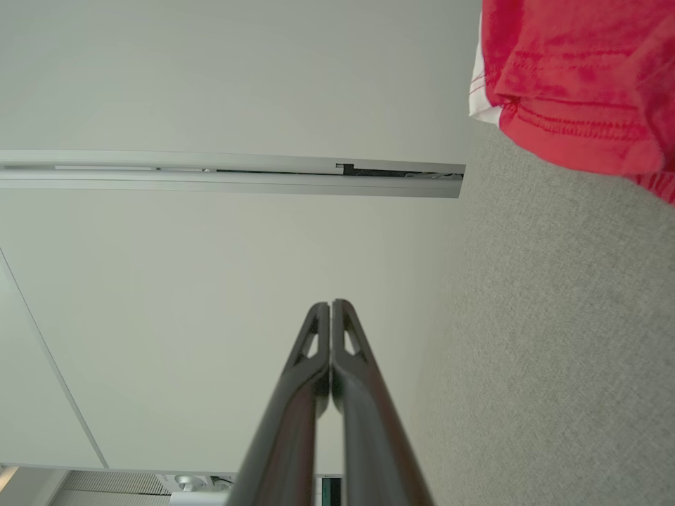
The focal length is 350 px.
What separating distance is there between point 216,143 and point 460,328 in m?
0.57

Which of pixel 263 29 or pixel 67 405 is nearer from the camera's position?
pixel 263 29

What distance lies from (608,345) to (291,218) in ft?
2.07

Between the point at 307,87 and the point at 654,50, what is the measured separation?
60.8 cm

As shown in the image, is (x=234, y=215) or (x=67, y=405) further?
(x=67, y=405)

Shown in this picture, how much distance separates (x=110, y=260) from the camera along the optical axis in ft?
2.55

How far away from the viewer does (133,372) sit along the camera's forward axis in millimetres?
905

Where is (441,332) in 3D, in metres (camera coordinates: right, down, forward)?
(0.126, 0.096, 0.415)

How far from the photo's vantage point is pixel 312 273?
2.592ft

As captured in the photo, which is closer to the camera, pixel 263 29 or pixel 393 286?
pixel 263 29

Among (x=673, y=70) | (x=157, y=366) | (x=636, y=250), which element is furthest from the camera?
(x=157, y=366)

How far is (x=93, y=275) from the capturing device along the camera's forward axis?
31.11 inches

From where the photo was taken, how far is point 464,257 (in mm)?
359

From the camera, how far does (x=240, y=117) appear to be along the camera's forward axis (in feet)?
2.18

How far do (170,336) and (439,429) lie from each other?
0.71 metres

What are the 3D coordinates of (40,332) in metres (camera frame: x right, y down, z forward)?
(-0.778, 0.205, 0.854)

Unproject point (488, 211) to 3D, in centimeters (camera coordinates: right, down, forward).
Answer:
(13.2, -3.6, 31.1)

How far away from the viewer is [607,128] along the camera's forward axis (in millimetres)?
121

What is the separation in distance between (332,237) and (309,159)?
0.17m

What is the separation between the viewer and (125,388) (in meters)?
0.93

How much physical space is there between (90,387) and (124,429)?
0.592 feet

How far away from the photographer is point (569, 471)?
0.18 meters

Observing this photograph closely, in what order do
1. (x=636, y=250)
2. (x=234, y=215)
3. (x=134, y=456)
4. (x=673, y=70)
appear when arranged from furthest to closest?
(x=134, y=456) > (x=234, y=215) > (x=636, y=250) > (x=673, y=70)
